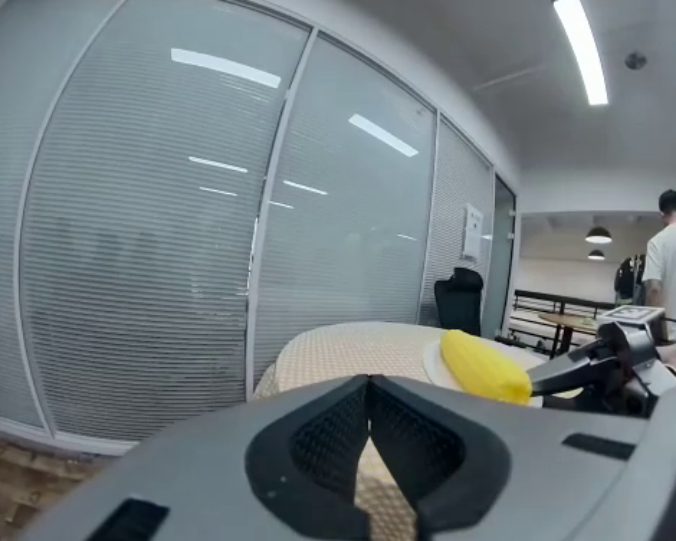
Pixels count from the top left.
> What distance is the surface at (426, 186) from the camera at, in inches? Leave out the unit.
55
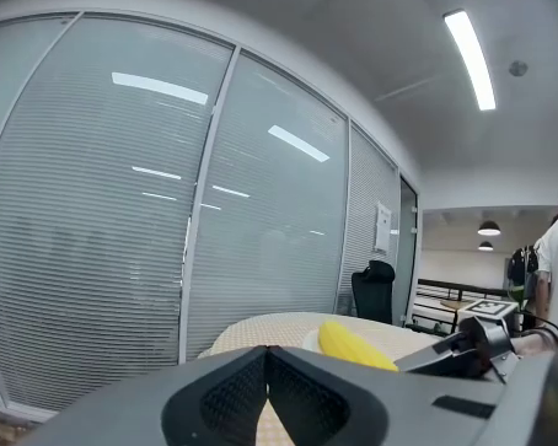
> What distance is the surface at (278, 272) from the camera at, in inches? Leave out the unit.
41
